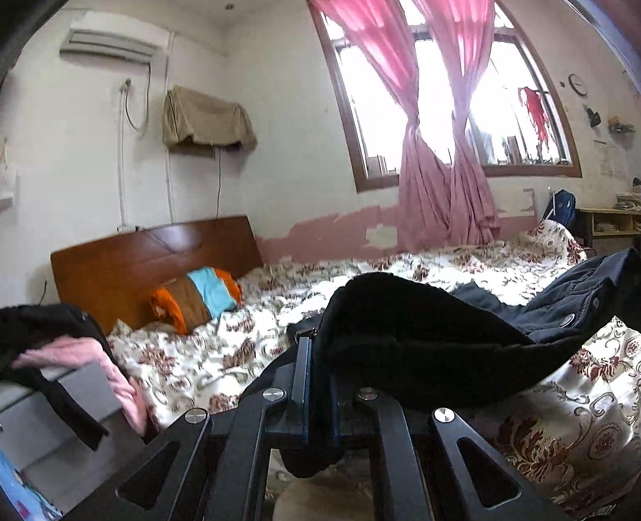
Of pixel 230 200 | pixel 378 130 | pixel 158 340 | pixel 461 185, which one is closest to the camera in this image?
pixel 158 340

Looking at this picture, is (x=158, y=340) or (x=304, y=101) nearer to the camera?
(x=158, y=340)

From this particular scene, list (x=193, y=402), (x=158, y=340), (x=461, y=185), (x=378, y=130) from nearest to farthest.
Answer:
(x=193, y=402) < (x=158, y=340) < (x=461, y=185) < (x=378, y=130)

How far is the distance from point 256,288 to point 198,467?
1533 mm

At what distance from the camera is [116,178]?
0.962 meters

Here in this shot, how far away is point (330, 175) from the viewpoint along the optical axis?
168.3 centimetres

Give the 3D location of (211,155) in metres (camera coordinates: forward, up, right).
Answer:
(1.642, 0.803, -0.807)

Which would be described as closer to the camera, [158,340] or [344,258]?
[158,340]

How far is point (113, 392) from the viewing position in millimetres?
378

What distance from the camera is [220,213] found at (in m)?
1.693

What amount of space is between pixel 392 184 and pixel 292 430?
5.443 feet

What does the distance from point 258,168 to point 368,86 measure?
3.467 ft

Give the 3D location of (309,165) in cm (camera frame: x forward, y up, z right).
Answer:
(171.6, 68.4, -7.3)

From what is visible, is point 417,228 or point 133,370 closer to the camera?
point 133,370

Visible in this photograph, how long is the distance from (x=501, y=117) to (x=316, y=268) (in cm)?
168.1

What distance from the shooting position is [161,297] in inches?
37.69

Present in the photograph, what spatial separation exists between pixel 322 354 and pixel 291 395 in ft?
0.079

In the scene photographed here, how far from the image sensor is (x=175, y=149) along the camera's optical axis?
1.342 metres

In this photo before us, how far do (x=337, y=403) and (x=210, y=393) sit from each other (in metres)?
0.482

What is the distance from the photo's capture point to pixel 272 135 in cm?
176.9

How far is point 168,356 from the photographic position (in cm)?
68.2

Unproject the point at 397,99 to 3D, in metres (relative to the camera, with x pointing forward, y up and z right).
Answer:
(1.391, 1.095, 0.518)

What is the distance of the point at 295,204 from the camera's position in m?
1.811
